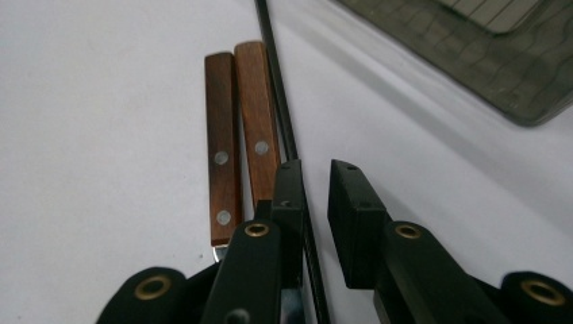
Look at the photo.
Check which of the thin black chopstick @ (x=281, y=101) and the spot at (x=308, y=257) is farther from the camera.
thin black chopstick @ (x=281, y=101)

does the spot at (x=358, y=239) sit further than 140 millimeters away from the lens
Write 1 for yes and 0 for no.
0

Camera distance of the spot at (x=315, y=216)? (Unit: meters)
0.112

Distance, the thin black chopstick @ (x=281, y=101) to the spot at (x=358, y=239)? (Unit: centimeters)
9.1

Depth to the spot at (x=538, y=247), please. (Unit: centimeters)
11.3

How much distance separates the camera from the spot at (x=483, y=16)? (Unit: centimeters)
15.3

